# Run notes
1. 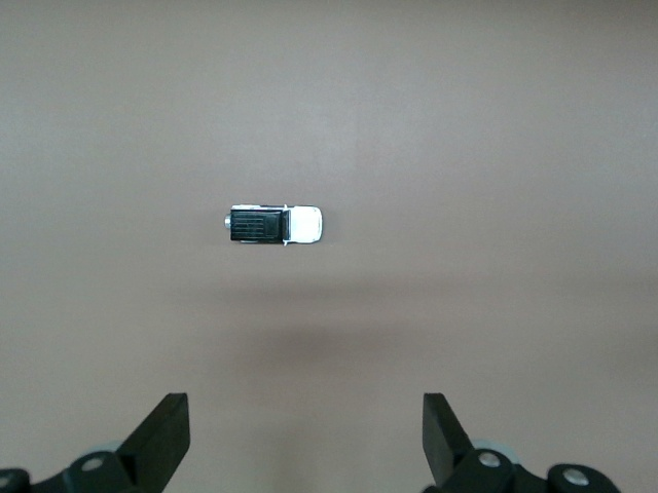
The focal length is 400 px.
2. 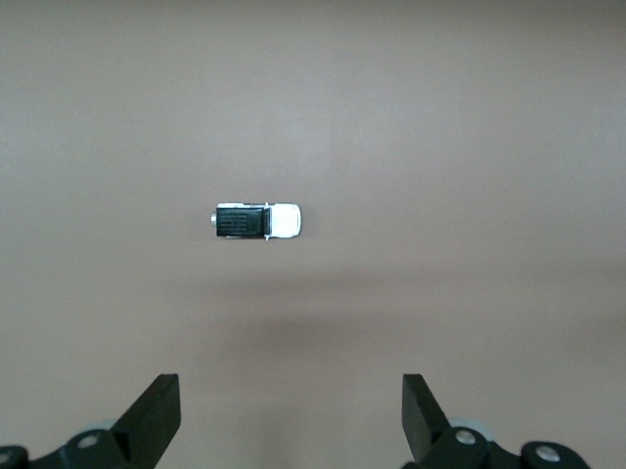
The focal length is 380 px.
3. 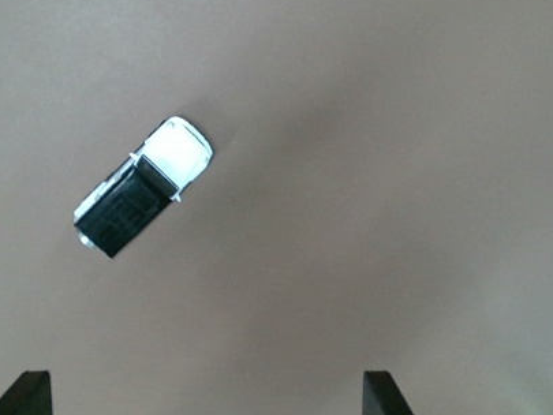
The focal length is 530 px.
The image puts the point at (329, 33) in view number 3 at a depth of 45.2 cm.
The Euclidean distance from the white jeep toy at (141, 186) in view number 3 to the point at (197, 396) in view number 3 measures 23.4 cm.
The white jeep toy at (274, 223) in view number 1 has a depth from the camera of 54.2 cm.
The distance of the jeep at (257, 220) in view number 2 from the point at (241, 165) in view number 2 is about 9.6 cm.
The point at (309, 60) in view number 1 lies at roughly 54.9 cm from the camera.
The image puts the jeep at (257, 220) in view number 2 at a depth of 56.1 cm.
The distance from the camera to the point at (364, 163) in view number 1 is 56.9 cm.
